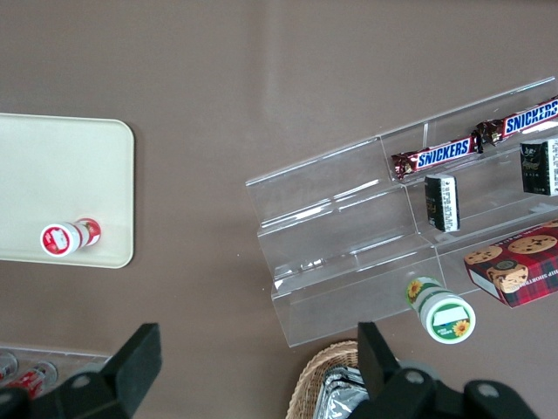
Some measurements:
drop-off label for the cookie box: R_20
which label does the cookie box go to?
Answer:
The cookie box goes to R_20.
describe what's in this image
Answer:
A gripper's black fingers are over a brown-grey surface with a pale tray holding a small red and white container, a clear divided organizer with candy bars and small black and white boxes, a cookie box, a white sunflower-label container and a wicker basket with silver foil packaging.
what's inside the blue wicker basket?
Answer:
Basket is tan, not blue; silver foil packaging inside.
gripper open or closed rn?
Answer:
It's open, with the two black fingers wide apart.
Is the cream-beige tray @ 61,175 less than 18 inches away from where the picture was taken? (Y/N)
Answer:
N
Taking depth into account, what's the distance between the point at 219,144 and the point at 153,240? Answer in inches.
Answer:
8.1
